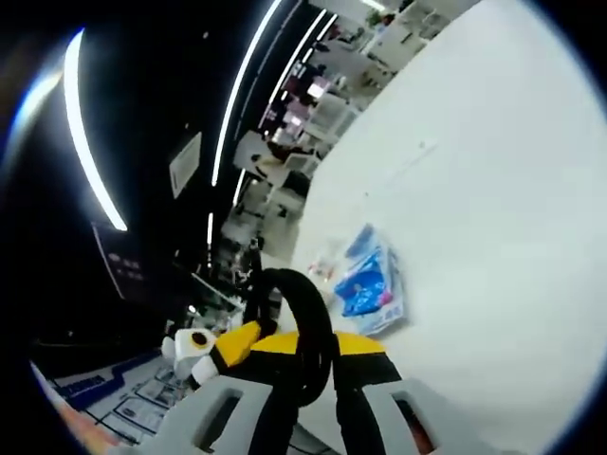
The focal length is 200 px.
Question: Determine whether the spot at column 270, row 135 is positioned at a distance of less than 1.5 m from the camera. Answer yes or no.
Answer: no

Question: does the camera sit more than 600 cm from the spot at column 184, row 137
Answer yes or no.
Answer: no

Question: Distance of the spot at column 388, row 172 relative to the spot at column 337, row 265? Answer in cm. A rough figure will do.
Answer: Approximately 27 cm.

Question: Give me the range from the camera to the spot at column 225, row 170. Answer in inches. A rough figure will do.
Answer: 189 in.

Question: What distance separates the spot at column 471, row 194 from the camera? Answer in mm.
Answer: It's 220 mm away.

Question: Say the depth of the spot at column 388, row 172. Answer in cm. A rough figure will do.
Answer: 45 cm from the camera.

